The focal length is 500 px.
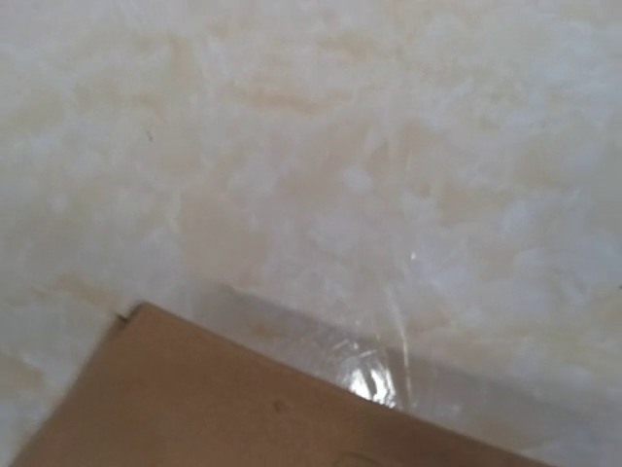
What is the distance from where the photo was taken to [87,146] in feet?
0.963

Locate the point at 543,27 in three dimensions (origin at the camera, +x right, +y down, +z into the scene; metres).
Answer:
(0.140, -0.122, 0.264)

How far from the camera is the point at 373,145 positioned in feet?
0.805

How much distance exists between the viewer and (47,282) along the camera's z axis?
9.75 inches

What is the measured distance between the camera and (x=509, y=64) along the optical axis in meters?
0.254

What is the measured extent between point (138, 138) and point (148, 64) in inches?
2.74

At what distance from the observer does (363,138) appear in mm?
249

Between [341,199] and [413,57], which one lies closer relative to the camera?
[341,199]

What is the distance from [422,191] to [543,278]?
67mm

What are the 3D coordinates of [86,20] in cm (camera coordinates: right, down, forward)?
(-18.5, -17.9, 37.8)

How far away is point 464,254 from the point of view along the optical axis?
8.14 inches

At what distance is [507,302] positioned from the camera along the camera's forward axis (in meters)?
0.192

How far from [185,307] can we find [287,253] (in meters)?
0.053

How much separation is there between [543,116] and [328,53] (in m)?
0.129

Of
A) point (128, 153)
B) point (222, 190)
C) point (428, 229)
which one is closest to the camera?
point (428, 229)

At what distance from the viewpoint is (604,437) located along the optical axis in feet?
0.520

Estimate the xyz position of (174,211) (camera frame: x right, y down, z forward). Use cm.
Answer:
(-6.8, -1.1, 25.2)

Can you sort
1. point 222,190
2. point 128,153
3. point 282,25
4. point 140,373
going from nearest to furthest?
point 140,373, point 222,190, point 128,153, point 282,25

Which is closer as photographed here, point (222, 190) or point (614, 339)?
point (614, 339)

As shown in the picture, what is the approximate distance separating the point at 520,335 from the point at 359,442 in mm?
94

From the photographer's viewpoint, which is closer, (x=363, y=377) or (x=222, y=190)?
(x=363, y=377)

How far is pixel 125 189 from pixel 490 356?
0.205 metres

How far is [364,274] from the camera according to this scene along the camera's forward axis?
21.2 centimetres
